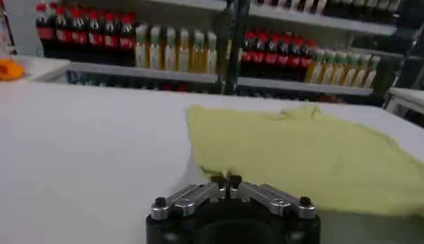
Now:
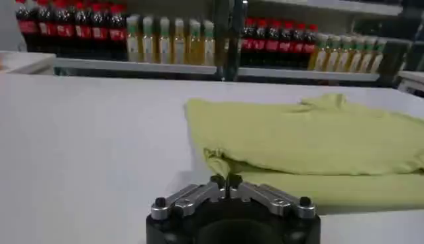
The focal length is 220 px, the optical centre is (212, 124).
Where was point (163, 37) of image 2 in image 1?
[168, 46]
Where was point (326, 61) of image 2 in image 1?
[322, 75]
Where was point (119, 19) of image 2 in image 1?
[129, 28]
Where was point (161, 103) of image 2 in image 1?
[164, 114]
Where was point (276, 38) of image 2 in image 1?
[275, 51]
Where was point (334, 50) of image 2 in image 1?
[330, 65]
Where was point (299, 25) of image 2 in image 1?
[297, 40]
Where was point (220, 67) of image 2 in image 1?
[221, 77]
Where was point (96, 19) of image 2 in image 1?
[108, 28]
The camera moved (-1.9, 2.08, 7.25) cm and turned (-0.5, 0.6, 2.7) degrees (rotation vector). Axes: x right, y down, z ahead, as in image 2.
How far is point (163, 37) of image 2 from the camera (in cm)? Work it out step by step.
In image 1: (168, 46)
Lens distortion: small
Corrected for the turn = (168, 46) rotated by (0.5, -0.6, -2.7) degrees = (162, 46)
Disparity in y = 46 - 37 = 9 px, too small to triangulate
Depth ~ 103.8 cm
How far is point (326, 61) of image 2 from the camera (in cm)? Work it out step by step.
In image 1: (322, 75)
Lens distortion: small
Corrected for the turn = (322, 75) rotated by (0.5, -0.6, -2.7) degrees = (317, 68)
Disparity in x = 317 - 326 = -9 px, too small to triangulate
Depth ~ 122.3 cm
